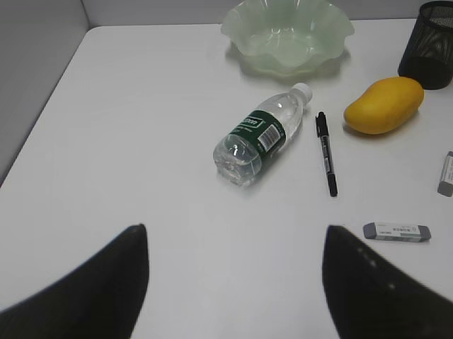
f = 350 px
Compute the lateral displacement of the mango from the center of the fingertips. Use a full sentence.

The left/right displacement of the mango relative to the tool tip is 7.5 inches to the right.

How far in front of the tool tip does the pen sit along the approach axis, ignoring sideways offset? Use a full sentence.

The gripper's remaining advance to be level with the pen is 12.5 inches.

Say whether the eraser is left of the gripper. Yes or no?

No.

Tell me which way, left or right, the TCP should go for the pen. Use a full sentence.

Horizontally, the pen is offset from the gripper to the right.

How far should I advance the hand so its fingertips are level with the eraser? Use a full sentence.

The approach depth from the fingertips to the eraser is about 8.6 inches.

What's the camera's distance to the mango? Use a full sentence.

Relative to the camera, the mango sits at a depth of 17.4 inches.

